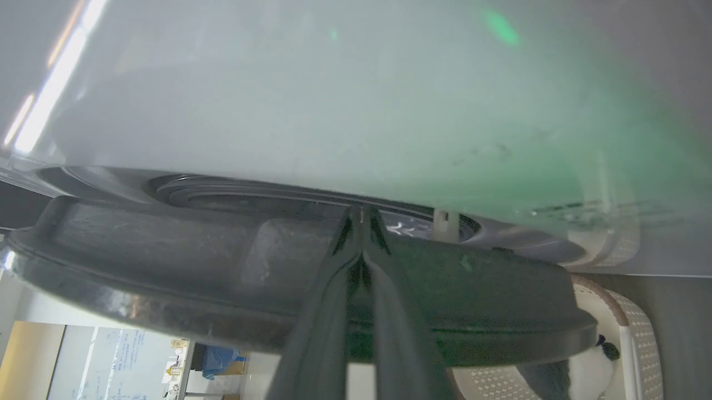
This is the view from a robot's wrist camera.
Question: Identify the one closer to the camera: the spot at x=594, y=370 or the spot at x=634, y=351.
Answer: the spot at x=634, y=351

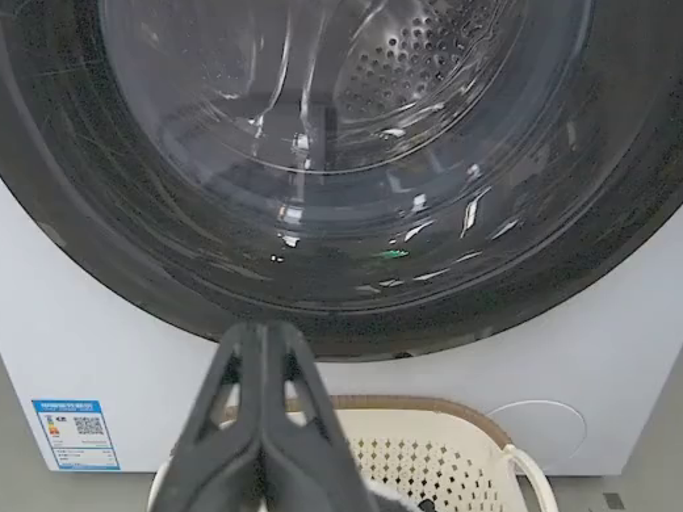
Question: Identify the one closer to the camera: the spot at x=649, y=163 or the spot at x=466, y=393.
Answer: the spot at x=649, y=163

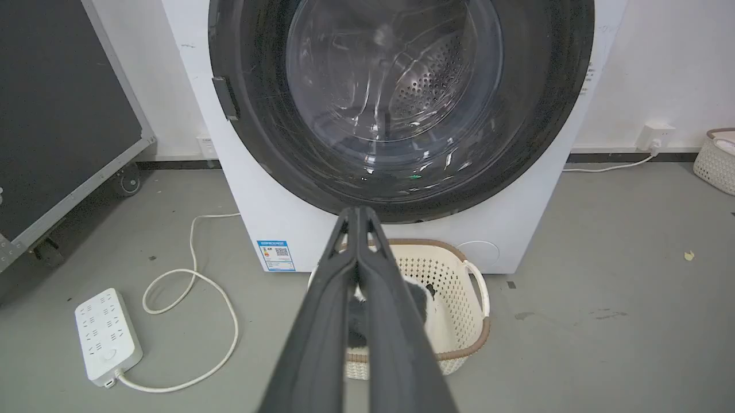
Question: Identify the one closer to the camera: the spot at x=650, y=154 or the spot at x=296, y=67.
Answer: the spot at x=296, y=67

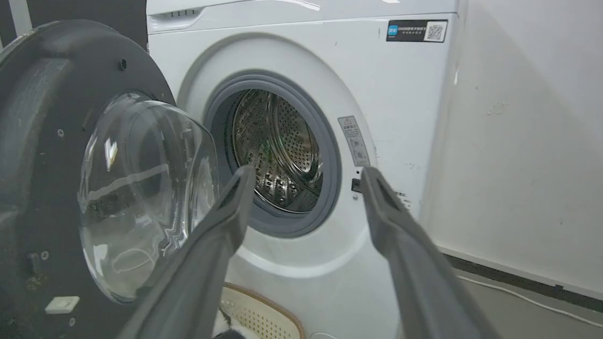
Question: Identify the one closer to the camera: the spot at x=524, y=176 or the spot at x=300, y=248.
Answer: the spot at x=300, y=248

